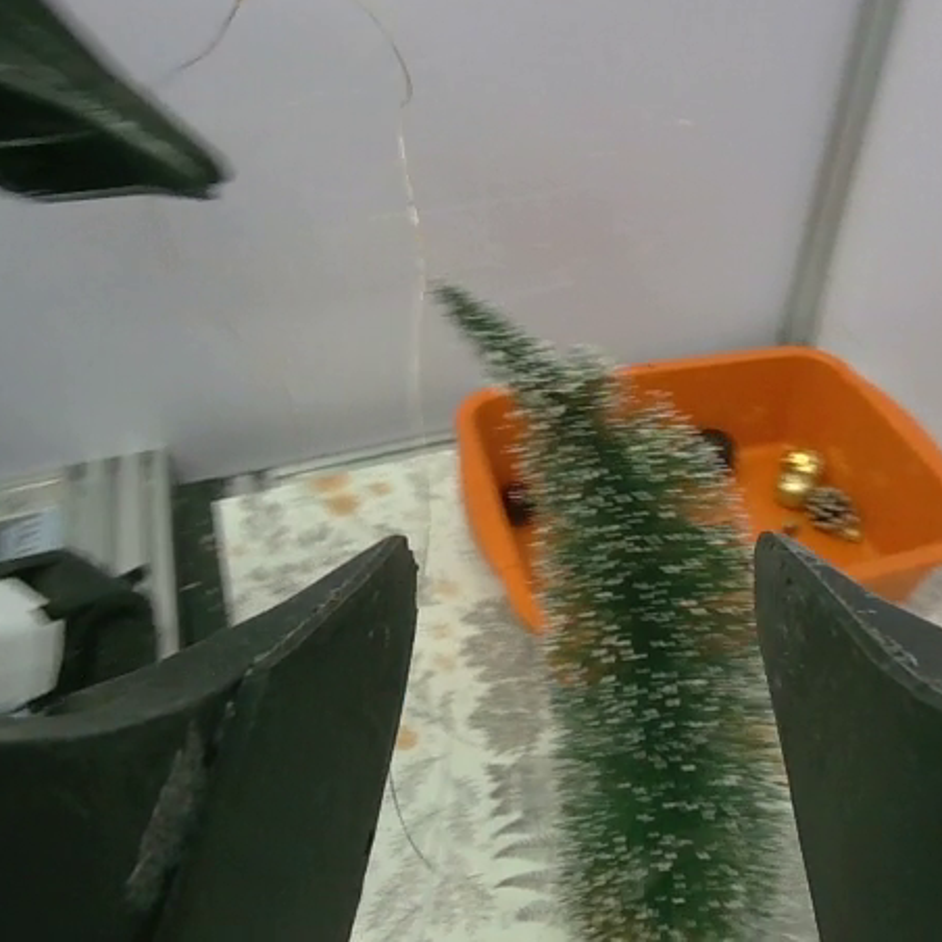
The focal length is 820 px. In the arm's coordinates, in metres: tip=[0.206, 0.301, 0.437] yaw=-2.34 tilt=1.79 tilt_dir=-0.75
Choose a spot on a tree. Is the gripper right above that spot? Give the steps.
Tree: pixel (672, 817)
Going straight down, the gripper lands: below the picture
Offset right in the picture: about 0.050 m
Offset up in the picture: about 0.076 m
Picture right, in the arm's axes = (cos(yaw), sin(yaw)) = (cos(-2.34), sin(-2.34)) = (-0.696, -0.718)
Picture up, in the arm's axes = (-sin(yaw), cos(yaw)) = (0.718, -0.696)
Move = offset right * picture right + offset up * picture up = 0.050 * (-0.696, -0.718) + 0.076 * (0.718, -0.696) = (0.020, -0.089) m
New position = tip + move = (0.206, 0.301) + (0.020, -0.089) = (0.226, 0.212) m
Length of the move = sqrt(0.020^2 + (-0.089)^2) = 0.091 m
Lined up (within 0.02 m)? 0.091 >= 0.02, so no
